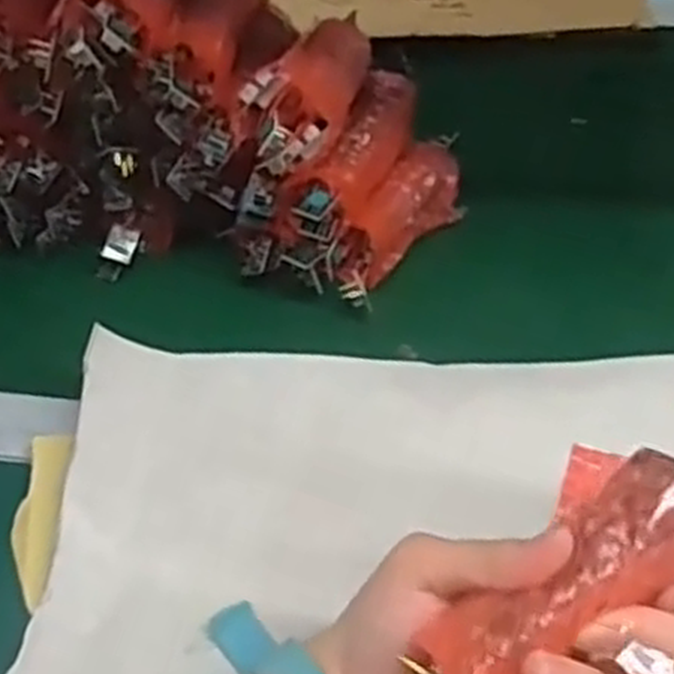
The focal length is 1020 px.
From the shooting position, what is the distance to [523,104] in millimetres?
688

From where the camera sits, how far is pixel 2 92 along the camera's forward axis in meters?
0.551

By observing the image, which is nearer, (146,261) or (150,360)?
(150,360)

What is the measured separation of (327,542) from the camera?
44.5 cm

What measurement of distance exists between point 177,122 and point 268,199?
0.068 meters

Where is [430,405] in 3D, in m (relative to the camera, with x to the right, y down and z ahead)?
(0.042, 0.032, 0.479)

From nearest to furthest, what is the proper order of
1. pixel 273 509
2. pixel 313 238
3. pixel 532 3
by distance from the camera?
pixel 273 509 → pixel 313 238 → pixel 532 3

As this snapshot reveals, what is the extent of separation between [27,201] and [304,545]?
0.262 meters

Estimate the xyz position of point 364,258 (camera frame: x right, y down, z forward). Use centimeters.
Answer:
(1.4, -4.2, 56.6)

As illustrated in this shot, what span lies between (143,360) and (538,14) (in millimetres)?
448

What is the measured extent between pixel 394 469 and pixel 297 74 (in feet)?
0.648

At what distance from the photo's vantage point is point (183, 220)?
0.609 metres

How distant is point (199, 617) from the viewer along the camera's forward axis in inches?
16.30

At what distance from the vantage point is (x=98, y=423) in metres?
0.451

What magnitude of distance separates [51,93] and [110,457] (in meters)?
0.210

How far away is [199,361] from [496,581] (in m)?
0.210

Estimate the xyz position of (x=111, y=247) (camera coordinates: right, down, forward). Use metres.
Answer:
(-0.127, -0.049, 0.570)

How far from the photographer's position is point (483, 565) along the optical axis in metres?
0.317

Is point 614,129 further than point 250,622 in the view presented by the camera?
Yes

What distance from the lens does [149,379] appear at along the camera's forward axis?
46.7 cm

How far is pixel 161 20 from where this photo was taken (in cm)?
48.9

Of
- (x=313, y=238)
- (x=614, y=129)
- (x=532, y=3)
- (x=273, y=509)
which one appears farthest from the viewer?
(x=532, y=3)
